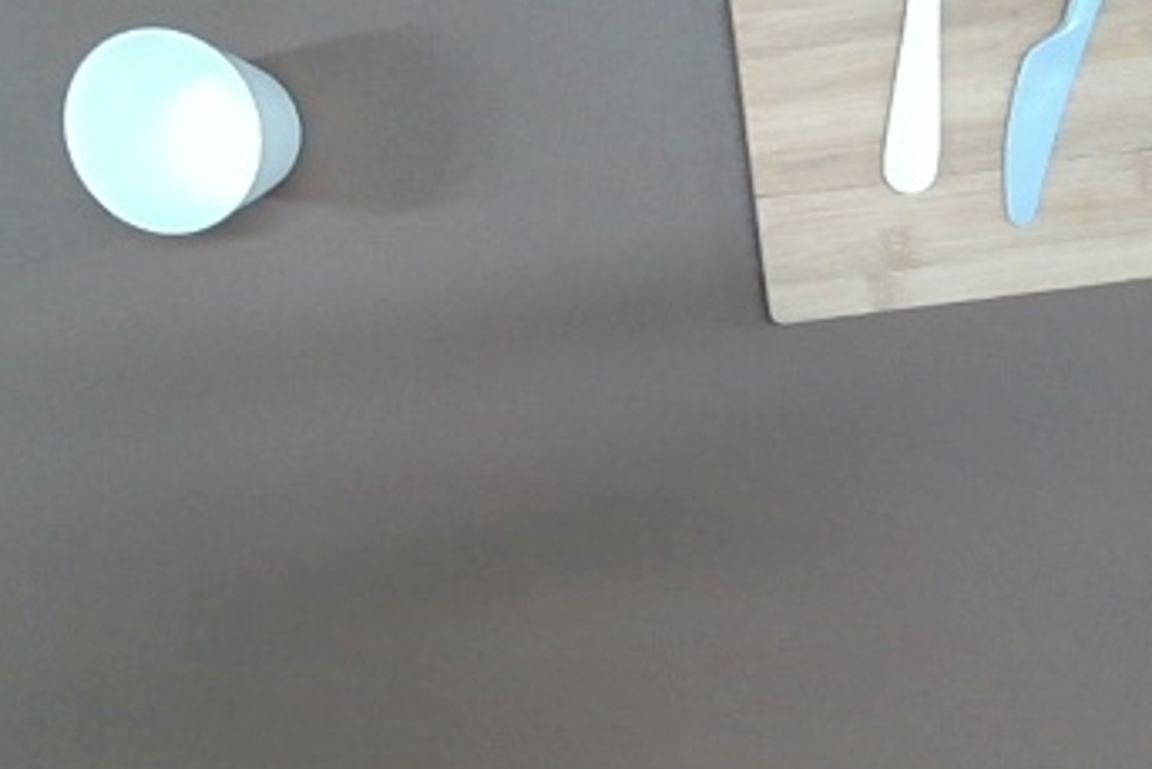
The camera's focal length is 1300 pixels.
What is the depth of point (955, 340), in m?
0.576
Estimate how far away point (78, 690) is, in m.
0.638
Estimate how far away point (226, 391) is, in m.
0.598
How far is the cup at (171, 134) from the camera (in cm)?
47.4
